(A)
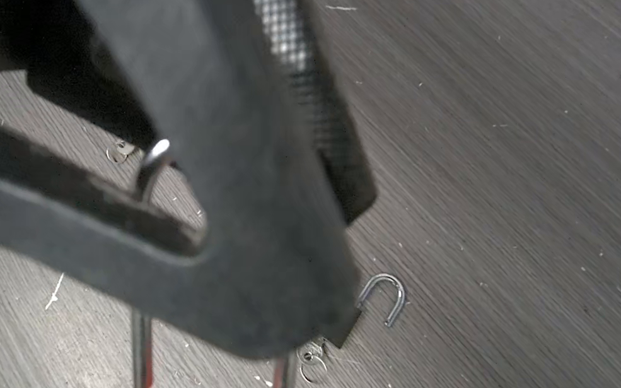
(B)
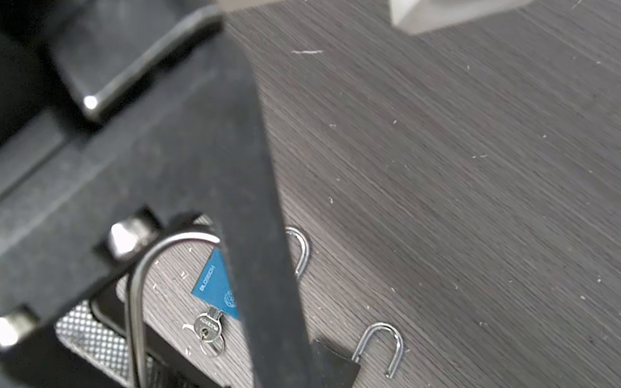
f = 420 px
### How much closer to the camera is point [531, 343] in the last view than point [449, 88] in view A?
2.3 in

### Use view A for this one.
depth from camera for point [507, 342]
~11.6 in

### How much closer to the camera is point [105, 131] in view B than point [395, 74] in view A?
11.7 in

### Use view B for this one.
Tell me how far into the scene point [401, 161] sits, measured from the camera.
~12.7 in

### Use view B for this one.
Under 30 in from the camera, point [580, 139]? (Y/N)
Y

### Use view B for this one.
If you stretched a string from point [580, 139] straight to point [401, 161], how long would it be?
~4.4 in

